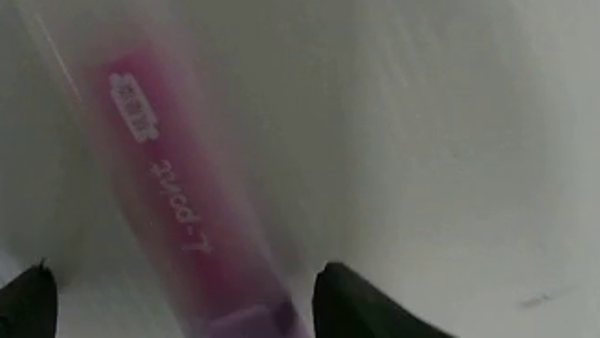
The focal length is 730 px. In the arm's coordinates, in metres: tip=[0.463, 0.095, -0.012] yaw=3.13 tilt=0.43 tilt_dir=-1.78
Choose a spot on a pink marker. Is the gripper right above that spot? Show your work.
Pink marker: at (167, 226)
Where the gripper would land: (181, 282)
Offset right in the image ~ -0.003 m
Offset up in the image ~ 0.017 m
Image right, in the arm's axes = (cos(yaw), sin(yaw)) = (cos(3.13), sin(3.13)) = (-1.000, 0.012)
Image up, in the arm's axes = (-sin(yaw), cos(yaw)) = (-0.012, -1.000)
Move = offset right * image right + offset up * image up = -0.003 * (-1.000, 0.012) + 0.017 * (-0.012, -1.000) = (0.003, -0.017) m
Goal = tip + move = (0.463, 0.095) + (0.003, -0.017) = (0.466, 0.078) m
Length of the move = sqrt(0.003**2 + (-0.017)**2) = 0.017 m
Lined up (within 0.02 m)? 0.017 < 0.02, so yes
